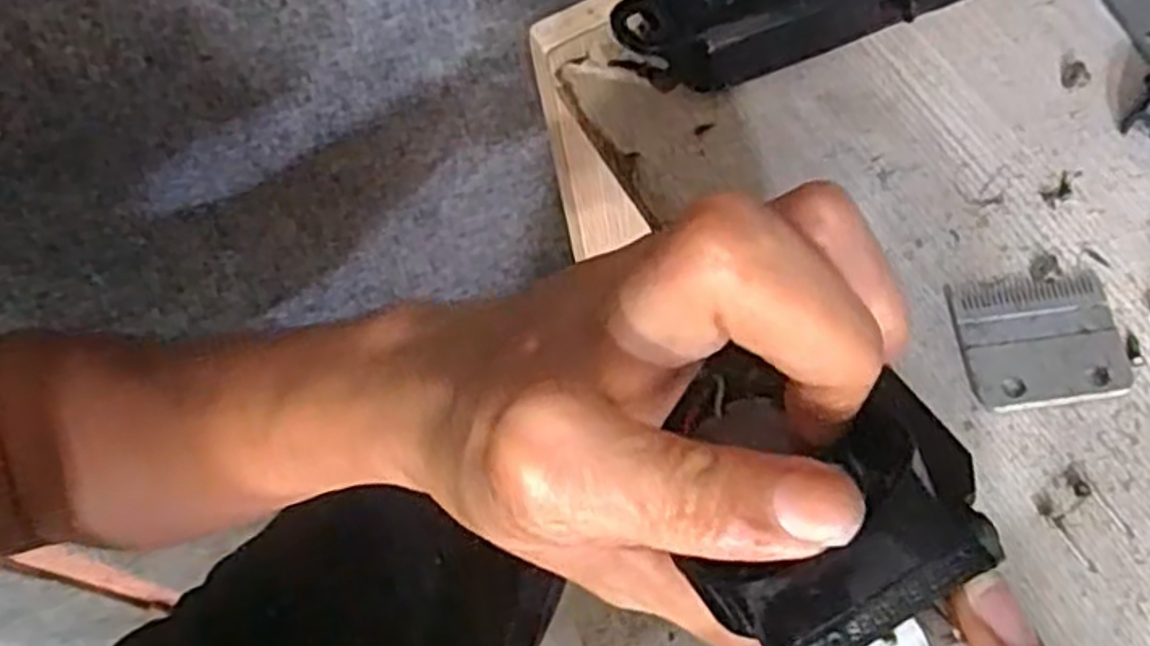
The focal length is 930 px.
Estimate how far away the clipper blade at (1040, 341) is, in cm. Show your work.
Opposite edges: (960, 354), (1122, 332)
Actual size ≈ 4.9 cm
Size in pixels = √((1122 − 960)² + (354 − 332)²) = 163 px
Distance = focal length × actual size / size in pixels = 930 × 4.9 / 163 = 28.0 cm
